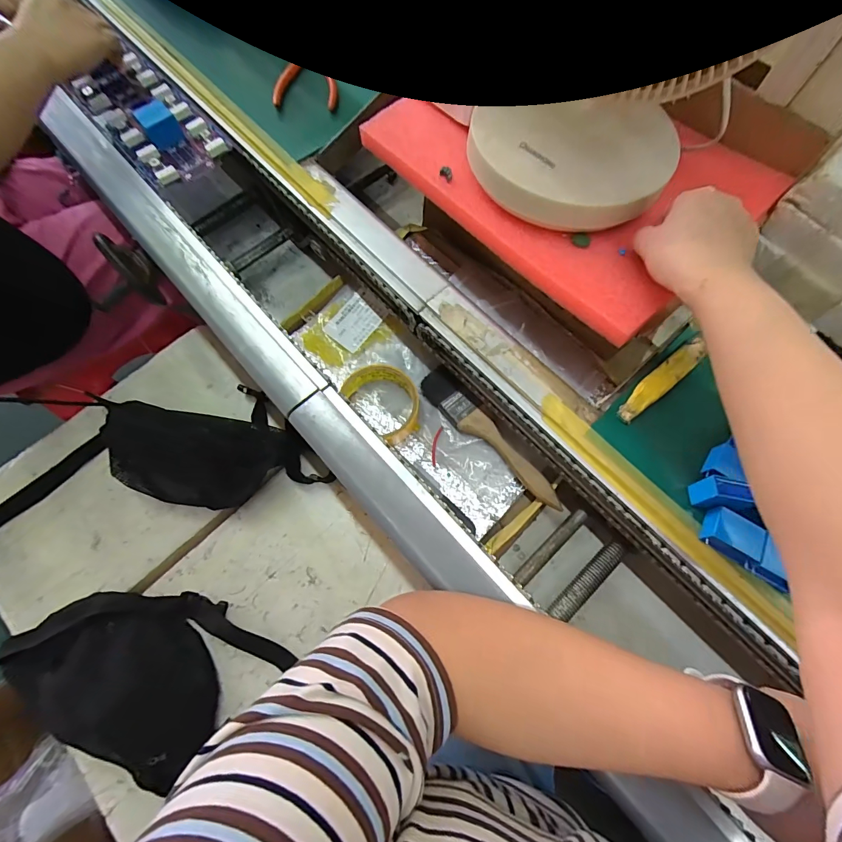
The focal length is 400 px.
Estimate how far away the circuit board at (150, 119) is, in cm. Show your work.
Opposite edges: (96, 70), (200, 174)
True size: about 18.6 cm
Size in pixels = sqrt((200 - 96)^2 + (174 - 70)^2) = 147 px
Distance from the camera = focal length * true size / size in pixels = 400 * 18.6 / 147 = 50.6 cm
